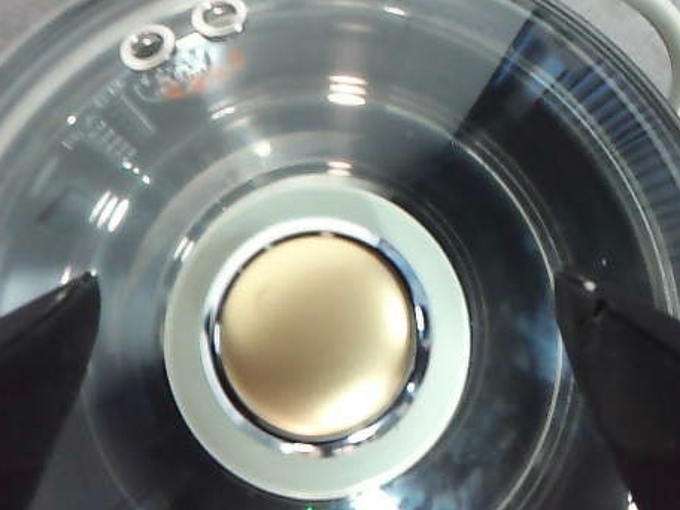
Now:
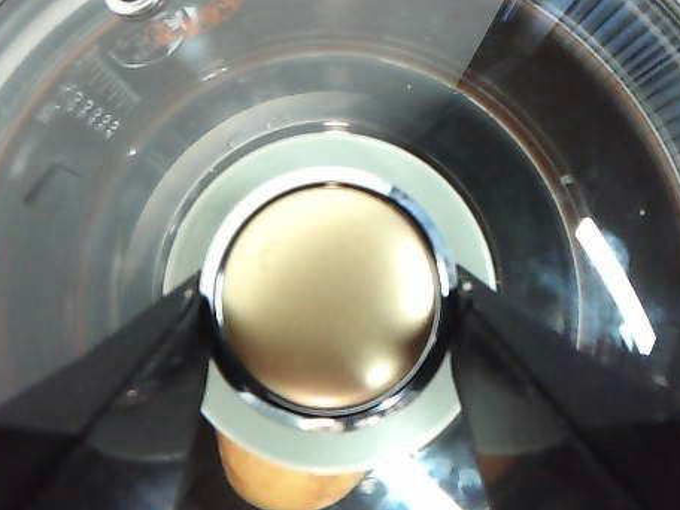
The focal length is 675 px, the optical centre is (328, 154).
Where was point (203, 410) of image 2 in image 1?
moved
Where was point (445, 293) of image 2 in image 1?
moved
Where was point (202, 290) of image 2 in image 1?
moved
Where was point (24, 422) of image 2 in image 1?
on the gripper
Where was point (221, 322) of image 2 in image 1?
moved
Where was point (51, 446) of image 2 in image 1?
on the gripper
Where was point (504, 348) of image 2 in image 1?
on the gripper
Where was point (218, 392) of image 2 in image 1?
moved
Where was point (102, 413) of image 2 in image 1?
on the gripper
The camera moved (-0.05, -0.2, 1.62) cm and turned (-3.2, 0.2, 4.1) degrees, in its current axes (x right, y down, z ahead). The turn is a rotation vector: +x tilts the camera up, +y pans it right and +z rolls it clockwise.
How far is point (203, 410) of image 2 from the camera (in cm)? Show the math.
Match in image 1: it moved, so can't triangulate
Estimated depth ≈ 11.8 cm
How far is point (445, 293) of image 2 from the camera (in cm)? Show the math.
Match in image 1: it moved, so can't triangulate
Estimated depth ≈ 11.1 cm
